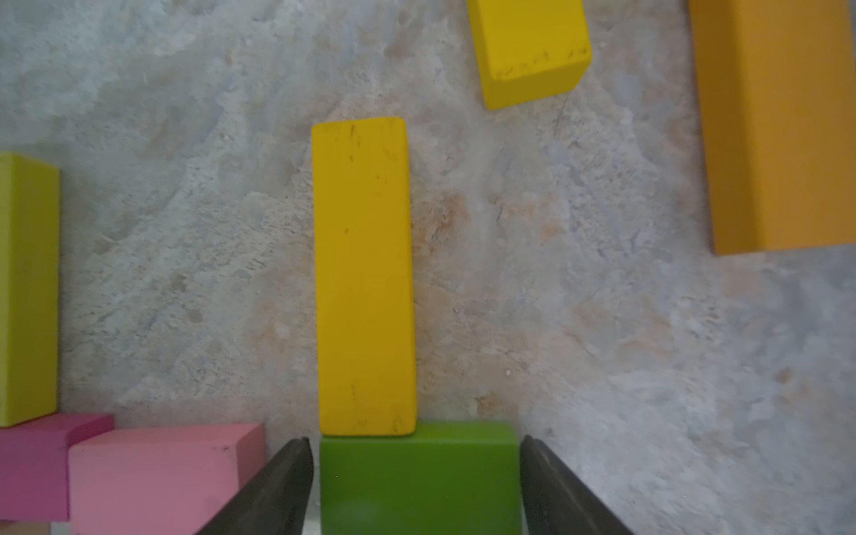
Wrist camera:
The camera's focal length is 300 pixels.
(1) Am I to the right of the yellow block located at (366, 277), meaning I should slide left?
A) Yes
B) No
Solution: A)
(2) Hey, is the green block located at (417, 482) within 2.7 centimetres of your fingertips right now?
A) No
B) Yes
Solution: B)
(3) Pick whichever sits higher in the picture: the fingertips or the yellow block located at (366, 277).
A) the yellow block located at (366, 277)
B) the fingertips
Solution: A)
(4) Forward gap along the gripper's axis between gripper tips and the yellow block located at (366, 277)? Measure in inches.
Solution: 0.6 inches
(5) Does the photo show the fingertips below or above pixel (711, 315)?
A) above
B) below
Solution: B)
